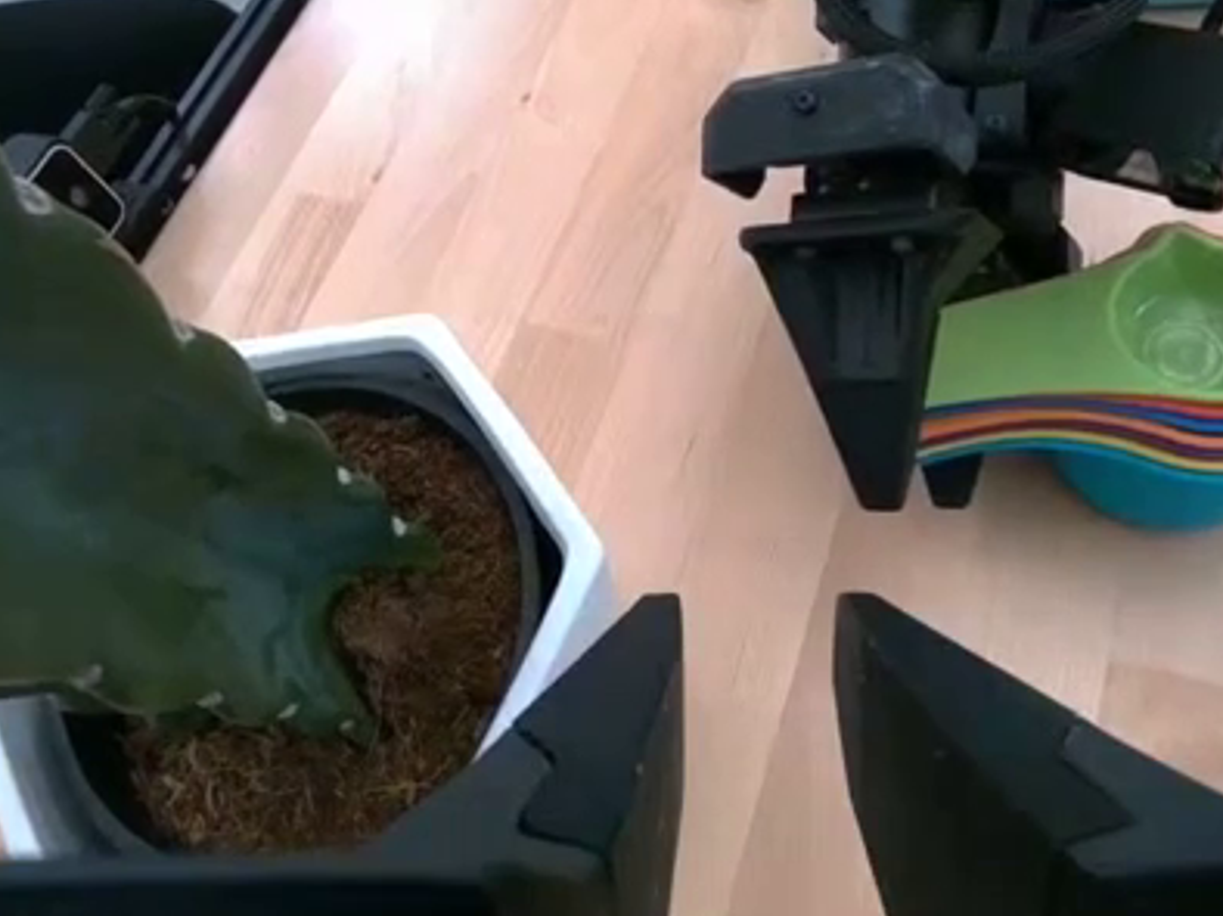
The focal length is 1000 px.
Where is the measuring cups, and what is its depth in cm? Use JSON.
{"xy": [1171, 383], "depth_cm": 27.4}
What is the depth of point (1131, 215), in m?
0.380
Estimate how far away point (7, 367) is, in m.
0.108
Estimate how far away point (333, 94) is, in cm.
47.1
